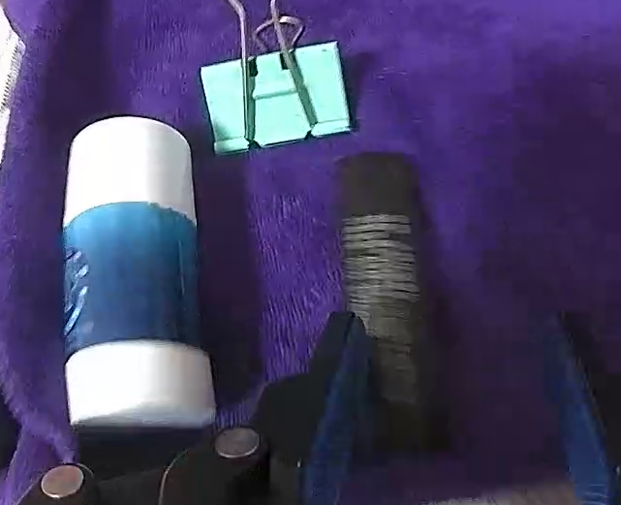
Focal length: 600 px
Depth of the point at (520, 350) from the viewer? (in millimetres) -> Its depth is about 143 millimetres.
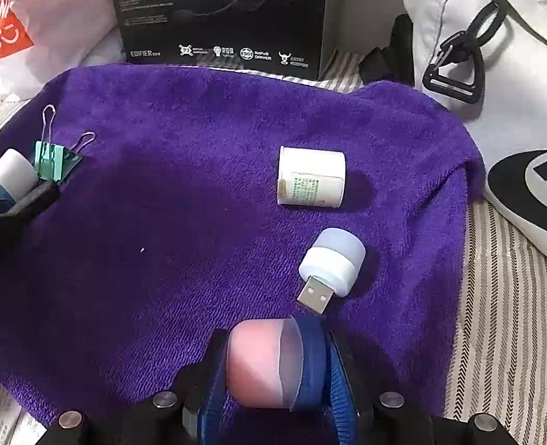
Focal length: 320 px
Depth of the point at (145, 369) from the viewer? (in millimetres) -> Its depth is about 115 millimetres.
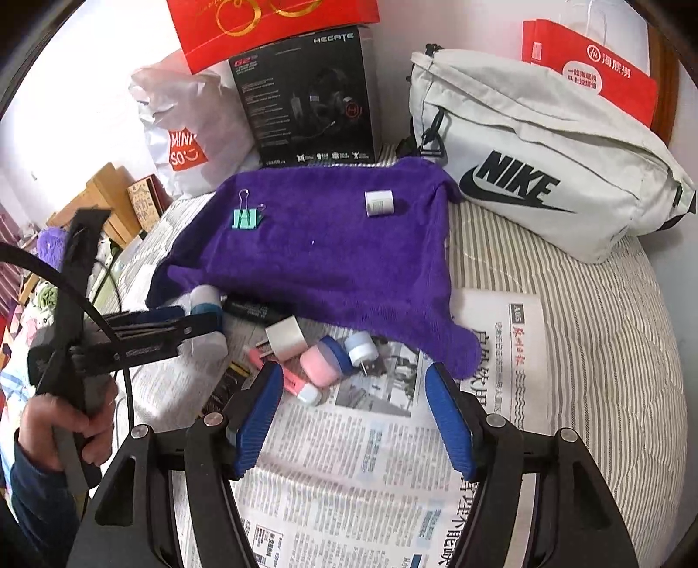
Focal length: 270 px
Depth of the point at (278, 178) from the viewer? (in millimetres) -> Its depth is about 364 millimetres.
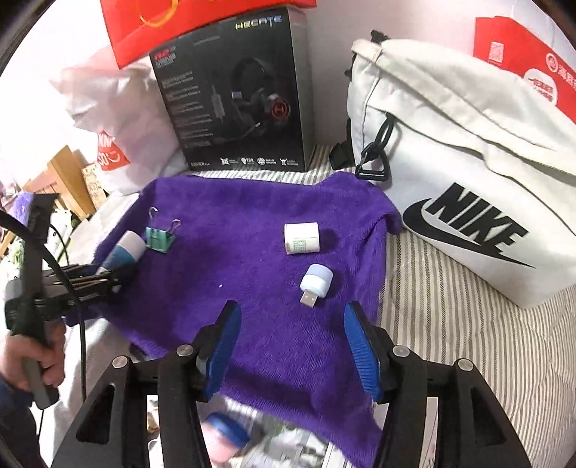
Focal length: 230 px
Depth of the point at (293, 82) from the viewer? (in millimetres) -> Its depth is about 227 millimetres.
